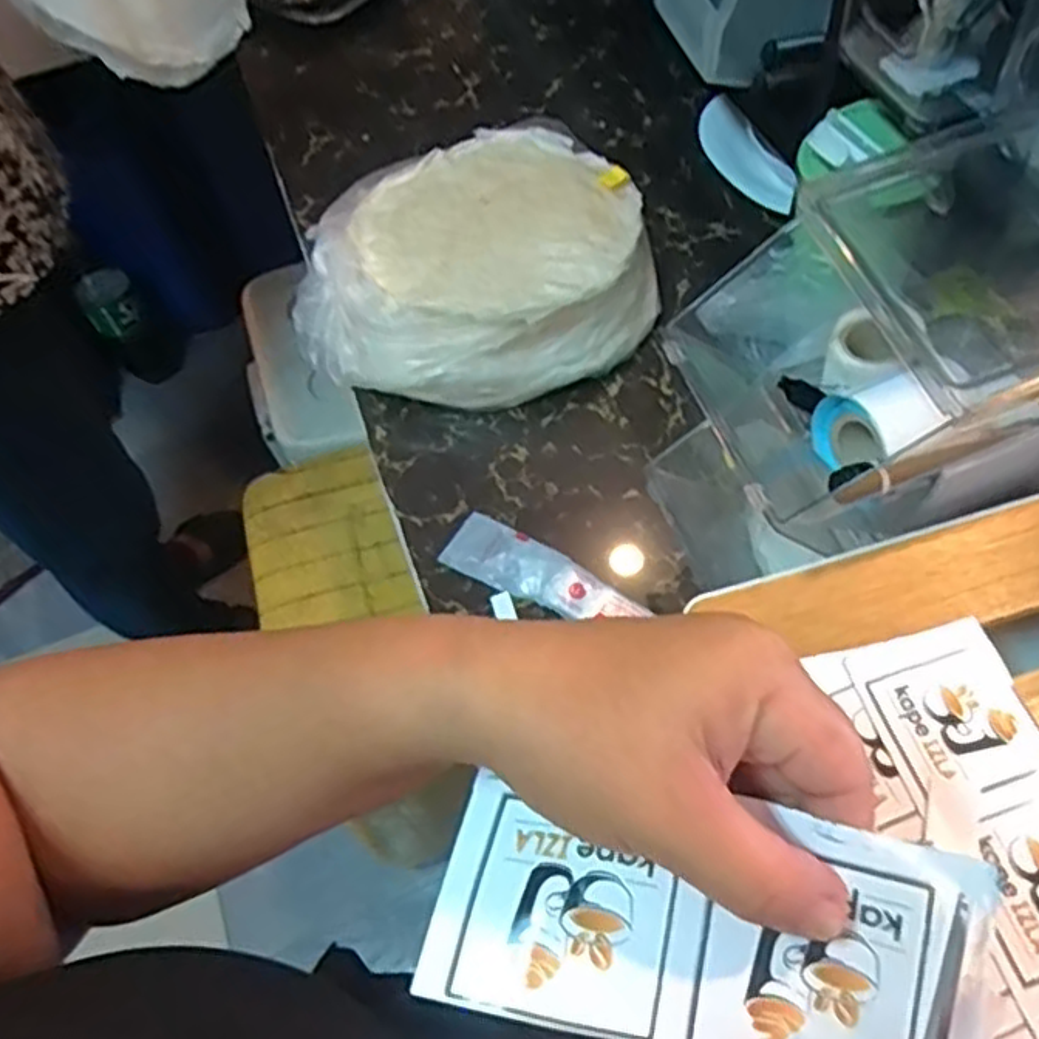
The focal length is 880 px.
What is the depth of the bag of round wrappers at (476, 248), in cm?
65.9
